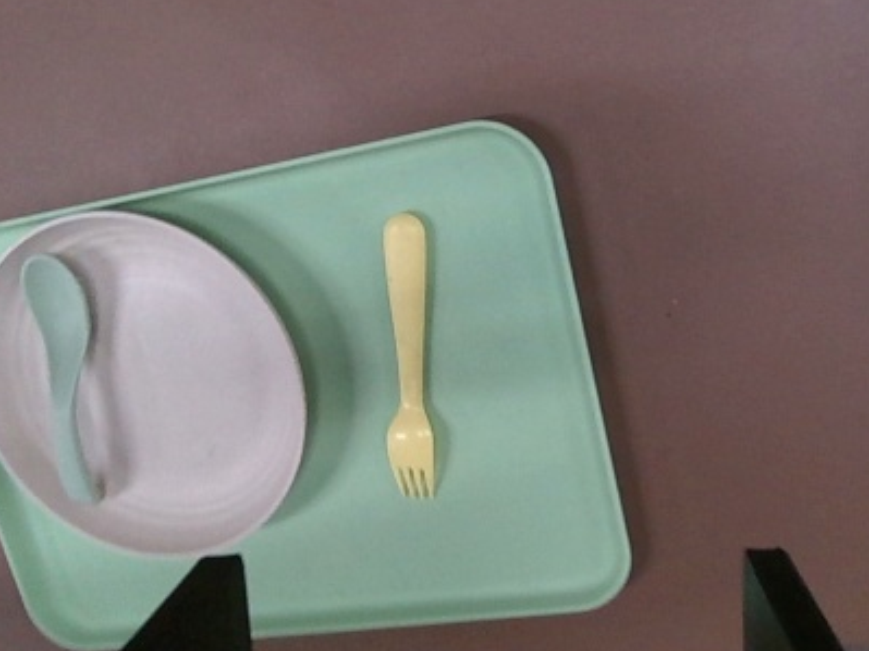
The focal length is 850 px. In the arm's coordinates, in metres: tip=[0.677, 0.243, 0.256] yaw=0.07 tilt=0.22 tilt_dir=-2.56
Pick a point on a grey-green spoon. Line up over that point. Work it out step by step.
Grey-green spoon: pixel (55, 295)
Going straight down, the gripper lands at: (625, 262)
Error right in the picture ~ -0.301 m
Error up in the picture ~ -0.021 m
Picture right, in the arm's axes = (cos(yaw), sin(yaw)) = (cos(0.07), sin(0.07)) = (0.998, 0.070)
Picture up, in the arm's axes = (-sin(yaw), cos(yaw)) = (-0.070, 0.998)
Move = error right * picture right + error up * picture up = -0.301 * (0.998, 0.070) + (-0.021) * (-0.070, 0.998) = (-0.299, -0.042) m
Goal = tip + move = (0.677, 0.243) + (-0.299, -0.042) = (0.378, 0.201) m
Distance to move = sqrt((-0.299)**2 + (-0.042)**2) = 0.302 m
Lined up before moving (within 0.02 m)? 0.302 >= 0.02, so no
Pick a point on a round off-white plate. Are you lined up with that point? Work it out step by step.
Round off-white plate: pixel (190, 395)
Going straight down, the gripper lands at: (625, 262)
Error right in the picture ~ -0.238 m
Error up in the picture ~ -0.081 m
Picture right, in the arm's axes = (cos(yaw), sin(yaw)) = (cos(0.07), sin(0.07)) = (0.998, 0.070)
Picture up, in the arm's axes = (-sin(yaw), cos(yaw)) = (-0.070, 0.998)
Move = error right * picture right + error up * picture up = -0.238 * (0.998, 0.070) + (-0.081) * (-0.070, 0.998) = (-0.232, -0.097) m
Goal = tip + move = (0.677, 0.243) + (-0.232, -0.097) = (0.445, 0.146) m
Distance to move = sqrt((-0.232)**2 + (-0.097)**2) = 0.251 m
Lined up (within 0.02 m)? 0.251 >= 0.02, so no
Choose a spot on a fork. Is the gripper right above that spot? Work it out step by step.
Fork: pixel (404, 236)
Going straight down, the gripper lands at: (625, 262)
Error right in the picture ~ -0.109 m
Error up in the picture ~ 0.012 m
Picture right, in the arm's axes = (cos(yaw), sin(yaw)) = (cos(0.07), sin(0.07)) = (0.998, 0.070)
Picture up, in the arm's axes = (-sin(yaw), cos(yaw)) = (-0.070, 0.998)
Move = error right * picture right + error up * picture up = -0.109 * (0.998, 0.070) + 0.012 * (-0.070, 0.998) = (-0.110, 0.004) m
Goal = tip + move = (0.677, 0.243) + (-0.110, 0.004) = (0.567, 0.247) m
Distance to move = sqrt((-0.110)**2 + 0.004**2) = 0.110 m
Lined up (within 0.02 m)? 0.110 >= 0.02, so no
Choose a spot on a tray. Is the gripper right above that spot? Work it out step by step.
Tray: pixel (519, 534)
Going straight down, the gripper lands at: (625, 262)
Error right in the picture ~ -0.056 m
Error up in the picture ~ -0.151 m
Picture right, in the arm's axes = (cos(yaw), sin(yaw)) = (cos(0.07), sin(0.07)) = (0.998, 0.070)
Picture up, in the arm's axes = (-sin(yaw), cos(yaw)) = (-0.070, 0.998)
Move = error right * picture right + error up * picture up = -0.056 * (0.998, 0.070) + (-0.151) * (-0.070, 0.998) = (-0.045, -0.155) m
Goal = tip + move = (0.677, 0.243) + (-0.045, -0.155) = (0.632, 0.088) m
Distance to move = sqrt((-0.045)**2 + (-0.155)**2) = 0.161 m
Lined up (within 0.02 m)? 0.161 >= 0.02, so no
